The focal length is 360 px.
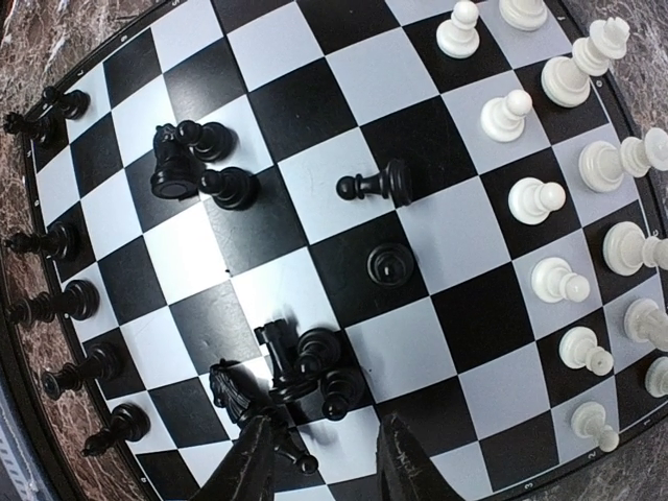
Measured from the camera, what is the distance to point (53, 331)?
0.563 ft

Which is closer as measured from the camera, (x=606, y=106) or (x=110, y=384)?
(x=606, y=106)

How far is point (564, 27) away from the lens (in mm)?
102

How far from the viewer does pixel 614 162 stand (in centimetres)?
8.9

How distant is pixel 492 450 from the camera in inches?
4.58

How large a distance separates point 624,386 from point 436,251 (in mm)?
105

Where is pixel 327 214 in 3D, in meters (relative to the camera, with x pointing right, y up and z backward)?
(0.001, 0.013, -0.123)

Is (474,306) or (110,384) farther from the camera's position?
(110,384)

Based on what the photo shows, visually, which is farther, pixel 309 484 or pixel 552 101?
pixel 309 484

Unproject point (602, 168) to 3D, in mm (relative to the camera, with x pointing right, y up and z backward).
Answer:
(96, 28, -95)

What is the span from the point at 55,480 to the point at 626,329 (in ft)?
1.22

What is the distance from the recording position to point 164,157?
0.403 ft

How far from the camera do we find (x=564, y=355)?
0.350 ft

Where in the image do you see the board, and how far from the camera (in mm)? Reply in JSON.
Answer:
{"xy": [459, 303], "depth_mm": 116}

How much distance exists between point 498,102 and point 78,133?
184 mm

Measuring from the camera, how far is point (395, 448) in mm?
79

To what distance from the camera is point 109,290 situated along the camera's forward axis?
0.14 metres

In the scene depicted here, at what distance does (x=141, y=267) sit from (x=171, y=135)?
0.184ft
